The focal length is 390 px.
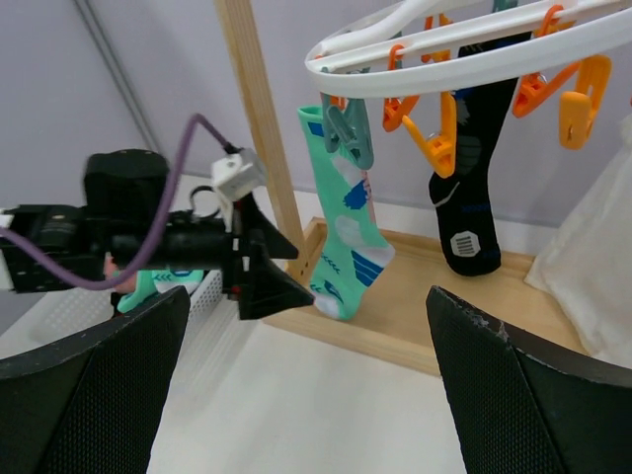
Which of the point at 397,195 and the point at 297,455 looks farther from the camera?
the point at 397,195

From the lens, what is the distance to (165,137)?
1064 mm

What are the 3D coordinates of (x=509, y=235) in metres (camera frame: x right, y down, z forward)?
(0.376, -0.009, 0.749)

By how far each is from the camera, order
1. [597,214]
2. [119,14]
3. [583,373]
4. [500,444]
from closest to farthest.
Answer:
[583,373] < [500,444] < [597,214] < [119,14]

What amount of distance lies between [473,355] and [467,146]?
488 mm

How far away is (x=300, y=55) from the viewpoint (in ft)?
2.454

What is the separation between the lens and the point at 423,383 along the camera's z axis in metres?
0.561

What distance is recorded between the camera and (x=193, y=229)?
1.277 feet

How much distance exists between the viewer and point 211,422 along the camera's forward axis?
0.567m

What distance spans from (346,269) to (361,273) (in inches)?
1.00

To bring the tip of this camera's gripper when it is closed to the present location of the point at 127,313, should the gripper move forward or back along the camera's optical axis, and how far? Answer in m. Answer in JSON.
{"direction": "back", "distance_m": 0.035}

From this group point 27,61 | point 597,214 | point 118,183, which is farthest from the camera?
point 27,61

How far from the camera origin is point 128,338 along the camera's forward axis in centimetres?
10.0

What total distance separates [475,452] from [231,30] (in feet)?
1.482

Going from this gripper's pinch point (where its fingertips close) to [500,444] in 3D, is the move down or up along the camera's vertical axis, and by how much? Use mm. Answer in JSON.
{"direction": "down", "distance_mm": 29}

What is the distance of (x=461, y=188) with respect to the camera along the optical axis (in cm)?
58.0

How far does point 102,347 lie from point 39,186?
37.50 inches

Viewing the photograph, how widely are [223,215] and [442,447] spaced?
40.5 cm

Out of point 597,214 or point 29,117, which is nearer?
point 597,214

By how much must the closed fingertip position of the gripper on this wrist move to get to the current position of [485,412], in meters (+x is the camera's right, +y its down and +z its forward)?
(0.048, 0.025, -0.048)

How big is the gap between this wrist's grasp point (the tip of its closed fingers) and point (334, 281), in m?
0.443

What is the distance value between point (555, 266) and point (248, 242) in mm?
479

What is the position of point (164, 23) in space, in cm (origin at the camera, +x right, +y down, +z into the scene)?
(-32.4, -46.4, 81.9)

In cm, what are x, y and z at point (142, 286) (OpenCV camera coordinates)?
(-29.8, 8.0, 66.3)

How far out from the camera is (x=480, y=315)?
112mm

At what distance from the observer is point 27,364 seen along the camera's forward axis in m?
0.076
